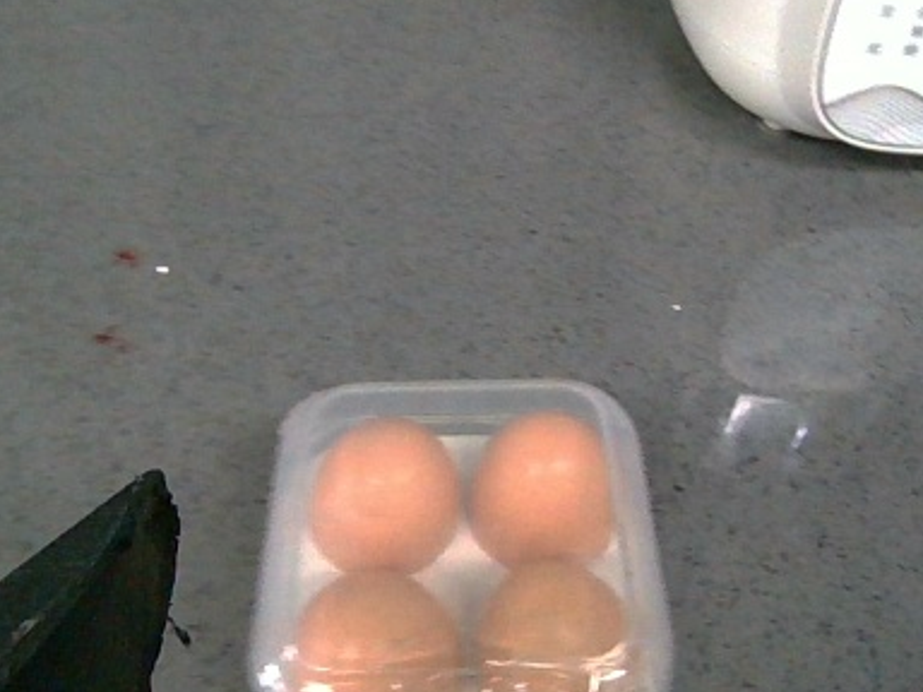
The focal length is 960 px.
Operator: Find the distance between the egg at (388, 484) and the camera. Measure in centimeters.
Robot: About 24.4 cm.
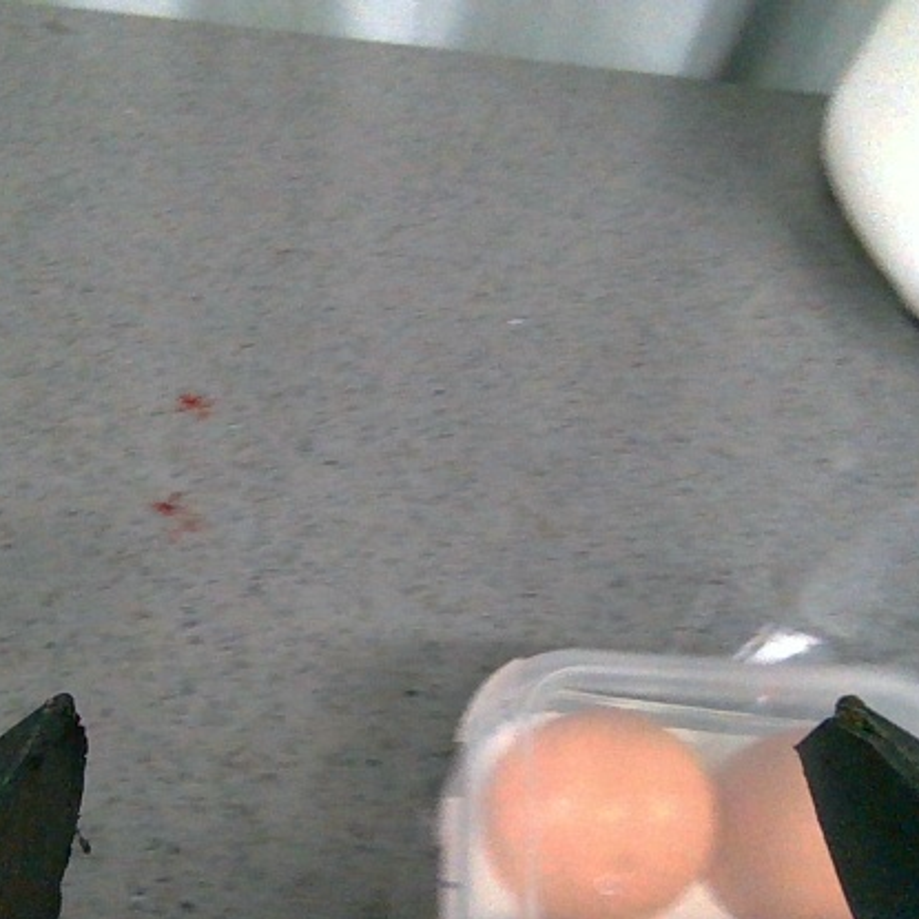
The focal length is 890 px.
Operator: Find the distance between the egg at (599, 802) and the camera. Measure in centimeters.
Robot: About 15.1 cm.
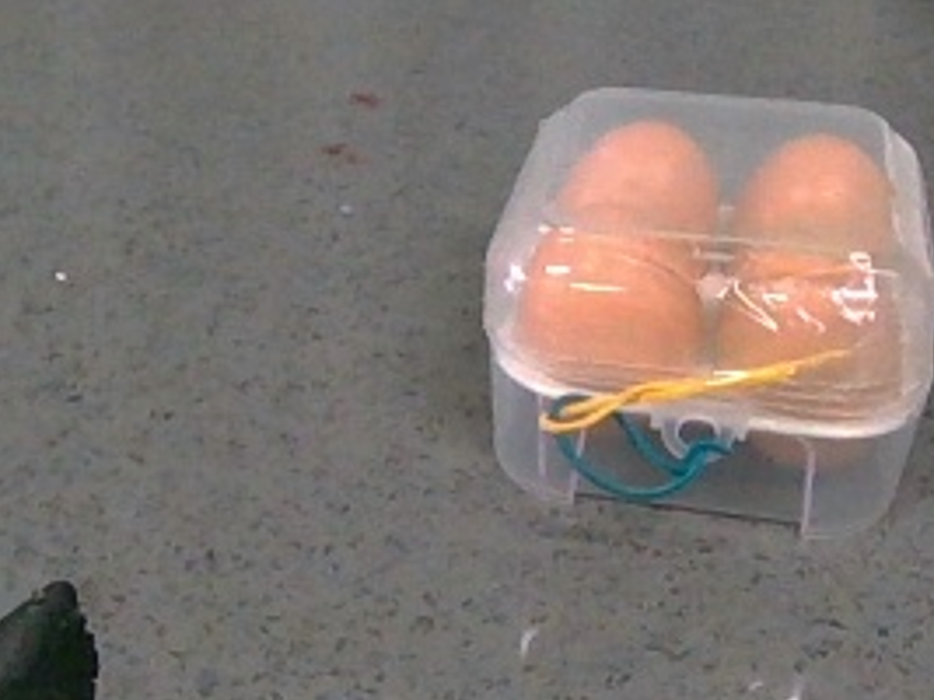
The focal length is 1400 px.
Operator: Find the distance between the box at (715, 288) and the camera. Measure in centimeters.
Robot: About 30.4 cm.
